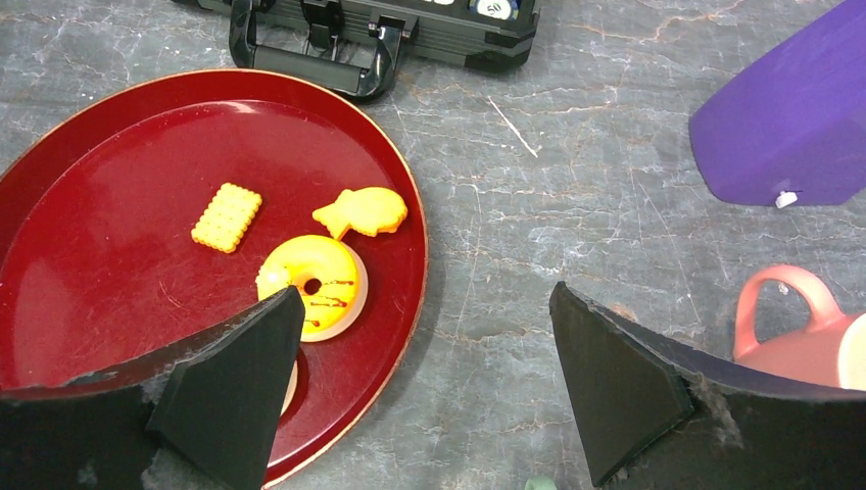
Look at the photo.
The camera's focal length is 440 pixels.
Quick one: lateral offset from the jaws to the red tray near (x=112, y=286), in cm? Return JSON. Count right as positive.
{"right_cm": -21}

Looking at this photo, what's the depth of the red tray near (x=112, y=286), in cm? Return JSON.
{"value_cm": 30}

